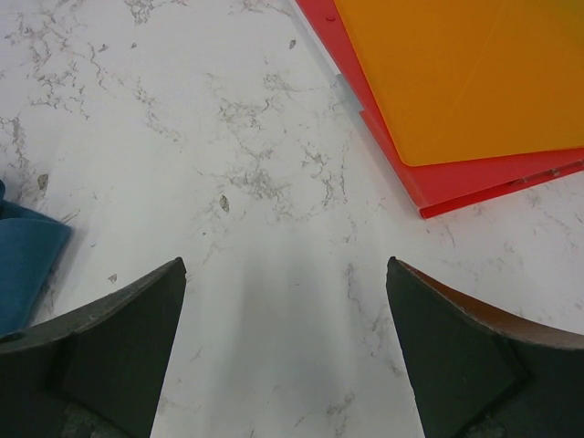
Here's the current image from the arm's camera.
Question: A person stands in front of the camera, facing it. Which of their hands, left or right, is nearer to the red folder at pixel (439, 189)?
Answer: left

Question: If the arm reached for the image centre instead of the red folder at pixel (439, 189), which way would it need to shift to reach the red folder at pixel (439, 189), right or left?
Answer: right

